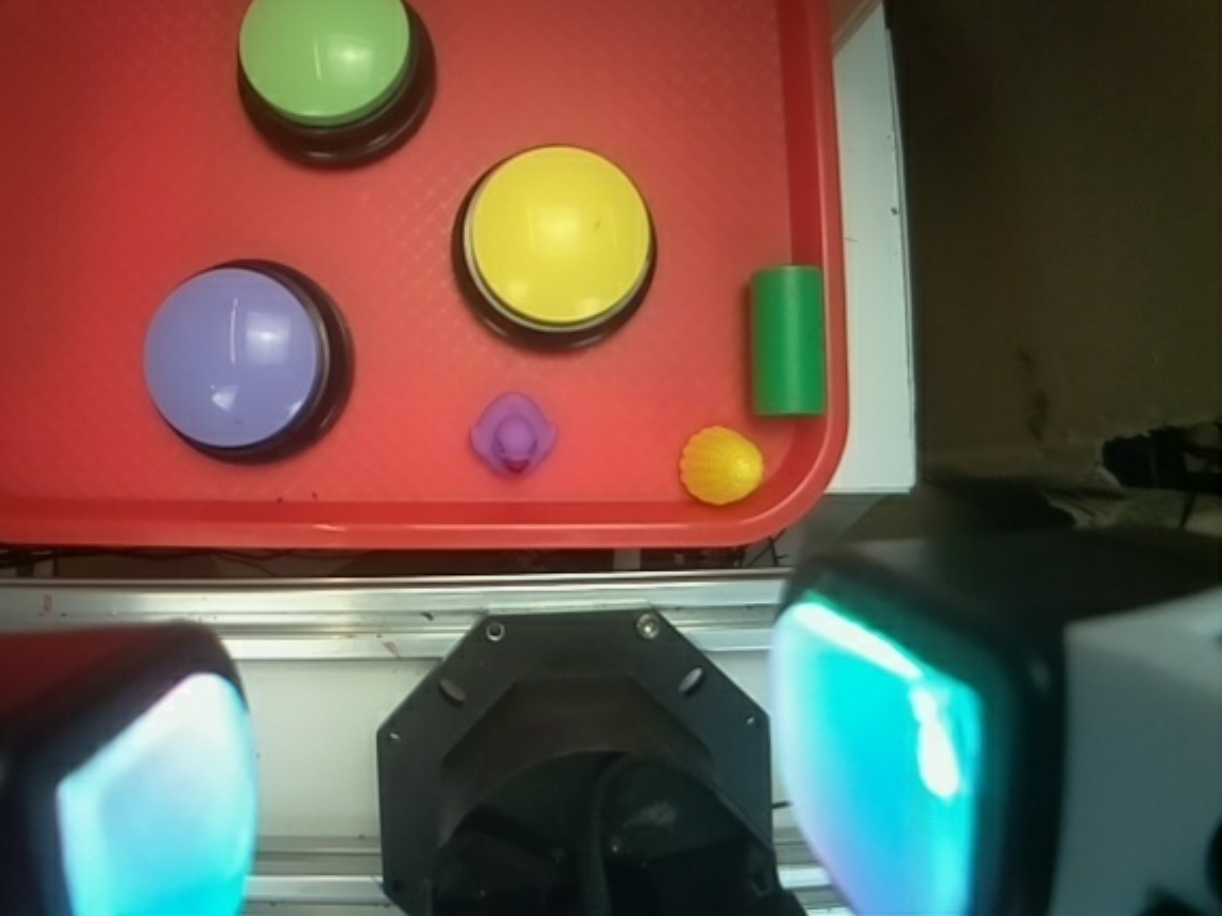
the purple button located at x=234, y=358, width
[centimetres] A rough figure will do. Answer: 7 centimetres
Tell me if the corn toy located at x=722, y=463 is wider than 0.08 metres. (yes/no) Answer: no
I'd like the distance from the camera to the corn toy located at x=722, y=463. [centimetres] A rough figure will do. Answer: 30 centimetres
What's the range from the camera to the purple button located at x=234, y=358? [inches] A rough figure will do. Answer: 11 inches
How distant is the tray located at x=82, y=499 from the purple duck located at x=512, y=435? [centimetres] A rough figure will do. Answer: 19 centimetres
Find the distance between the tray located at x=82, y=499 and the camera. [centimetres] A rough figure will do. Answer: 30 centimetres
